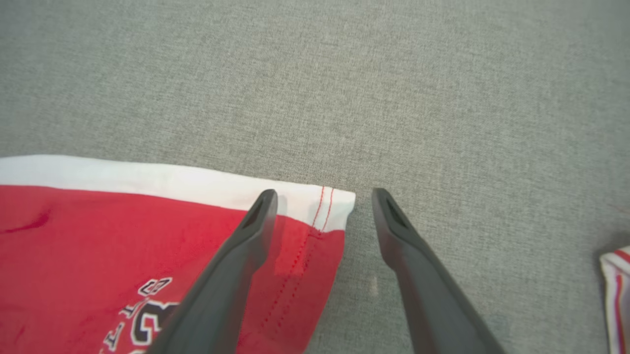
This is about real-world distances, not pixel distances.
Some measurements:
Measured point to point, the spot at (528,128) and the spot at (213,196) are 181 mm apart.
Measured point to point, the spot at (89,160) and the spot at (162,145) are 43 mm apart.
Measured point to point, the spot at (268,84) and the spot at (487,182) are 134 mm apart.
